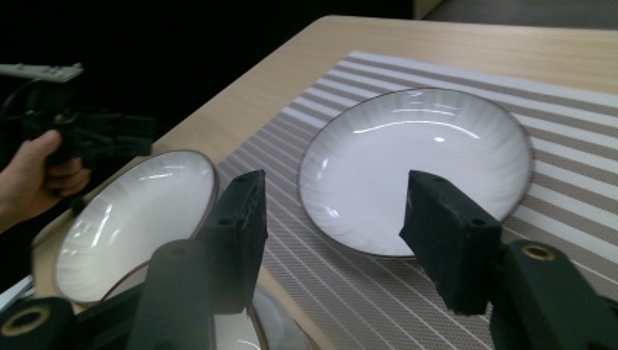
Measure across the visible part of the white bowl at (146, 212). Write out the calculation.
Physical size ≈ 18.4 cm
Opposite edges: (55, 276), (212, 166)
Size in pixels = sqrt((212 - 55)^2 + (276 - 166)^2) = 192 px
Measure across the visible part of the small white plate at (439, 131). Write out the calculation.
Physical size ≈ 17.6 cm
Opposite edges: (307, 211), (520, 125)
Size in pixels = sqrt((520 - 307)^2 + (211 - 125)^2) = 230 px
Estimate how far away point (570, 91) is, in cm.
28.4
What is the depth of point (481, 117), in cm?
26.8
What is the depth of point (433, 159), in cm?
27.9
